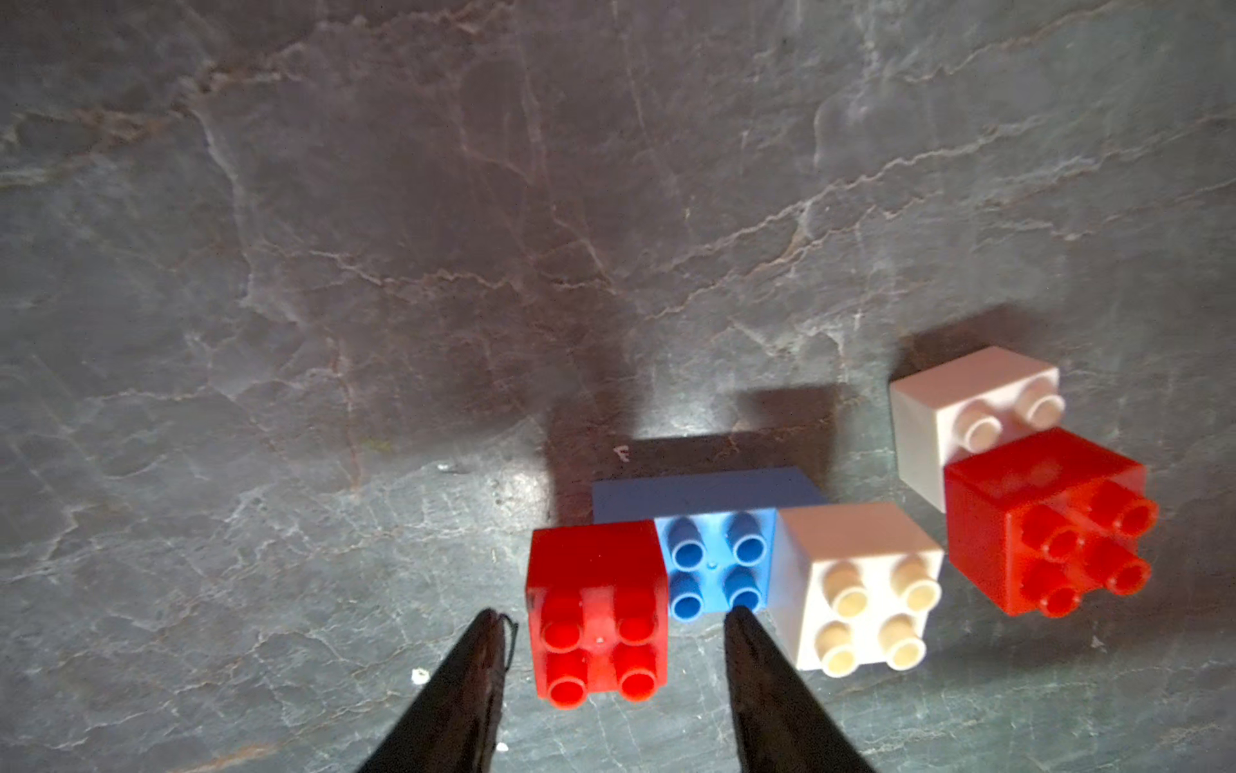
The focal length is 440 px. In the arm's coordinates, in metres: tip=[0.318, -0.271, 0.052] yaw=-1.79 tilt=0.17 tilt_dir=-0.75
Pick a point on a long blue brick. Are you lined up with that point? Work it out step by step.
Long blue brick: at (709, 498)
Spot straight below the gripper: (614, 631)
Error right in the image ≈ 0.029 m
Error up in the image ≈ 0.013 m
Image right, in the arm's axes = (cos(yaw), sin(yaw)) = (cos(-1.79), sin(-1.79)) = (-0.217, -0.976)
Image up, in the arm's axes = (-sin(yaw), cos(yaw)) = (0.976, -0.217)
Move = error right × image right + error up × image up = 0.029 × (-0.217, -0.976) + 0.013 × (0.976, -0.217) = (0.006, -0.031) m
New position = tip + move = (0.318, -0.271) + (0.006, -0.031) = (0.324, -0.302) m
Distance to move = √(0.006² + (-0.031)²) = 0.032 m
Lined up (within 0.02 m)? 0.032 ≥ 0.02, so no
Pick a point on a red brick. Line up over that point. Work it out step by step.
Red brick: at (598, 611)
Spot straight below the gripper: (614, 631)
Error right in the image ≈ -0.003 m
Error up in the image ≈ 0.006 m
Image right, in the arm's axes = (cos(yaw), sin(yaw)) = (cos(-1.79), sin(-1.79)) = (-0.217, -0.976)
Image up, in the arm's axes = (-sin(yaw), cos(yaw)) = (0.976, -0.217)
Move = error right × image right + error up × image up = -0.003 × (-0.217, -0.976) + 0.006 × (0.976, -0.217) = (0.007, 0.002) m
New position = tip + move = (0.318, -0.271) + (0.007, 0.002) = (0.325, -0.269) m
Distance to move = √(0.007² + 0.002²) = 0.007 m
Already lined up (within 0.02 m)? 0.007 < 0.02, so yes
